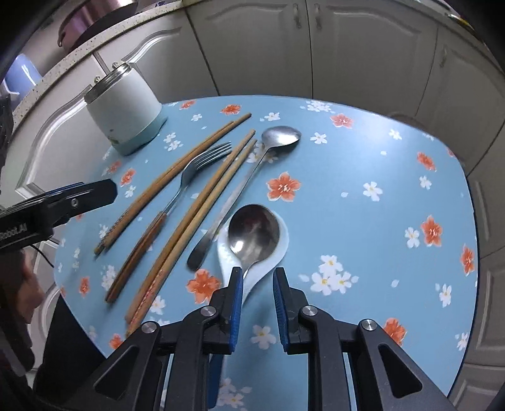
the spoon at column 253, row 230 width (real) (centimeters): 4.1
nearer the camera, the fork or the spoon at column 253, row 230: spoon
